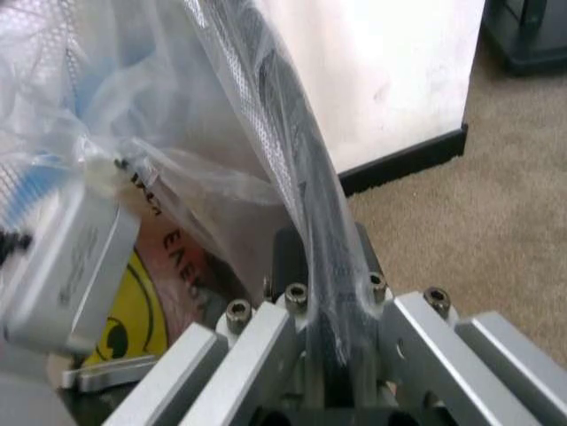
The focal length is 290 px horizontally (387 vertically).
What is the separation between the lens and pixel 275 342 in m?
0.072

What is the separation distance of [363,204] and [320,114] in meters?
0.173

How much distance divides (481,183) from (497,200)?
41 mm

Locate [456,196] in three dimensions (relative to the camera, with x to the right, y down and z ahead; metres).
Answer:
(0.339, -0.028, 0.549)

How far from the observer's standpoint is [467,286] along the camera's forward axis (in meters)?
0.447

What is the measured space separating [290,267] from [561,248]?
557 mm

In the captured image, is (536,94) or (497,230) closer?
(497,230)

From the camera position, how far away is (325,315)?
8.9cm

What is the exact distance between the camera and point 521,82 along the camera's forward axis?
0.700 meters

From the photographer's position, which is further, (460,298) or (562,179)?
(562,179)

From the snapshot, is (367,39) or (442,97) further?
(442,97)

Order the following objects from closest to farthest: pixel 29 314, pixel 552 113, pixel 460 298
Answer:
pixel 29 314
pixel 460 298
pixel 552 113

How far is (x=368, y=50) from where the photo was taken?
46.3 centimetres

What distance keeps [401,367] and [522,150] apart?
0.692 metres

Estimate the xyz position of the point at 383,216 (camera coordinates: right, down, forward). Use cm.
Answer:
(19.9, 0.0, 55.8)

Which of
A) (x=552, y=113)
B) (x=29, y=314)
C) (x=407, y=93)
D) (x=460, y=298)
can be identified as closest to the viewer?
(x=29, y=314)

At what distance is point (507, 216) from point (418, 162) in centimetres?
16.8

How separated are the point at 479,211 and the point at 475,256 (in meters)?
0.083

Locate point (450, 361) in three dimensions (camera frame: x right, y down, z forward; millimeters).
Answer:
(37, 24, 62)

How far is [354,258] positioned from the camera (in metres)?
0.096

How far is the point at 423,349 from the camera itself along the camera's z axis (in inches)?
2.72

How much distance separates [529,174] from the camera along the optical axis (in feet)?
1.778

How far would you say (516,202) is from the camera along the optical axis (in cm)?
51.2
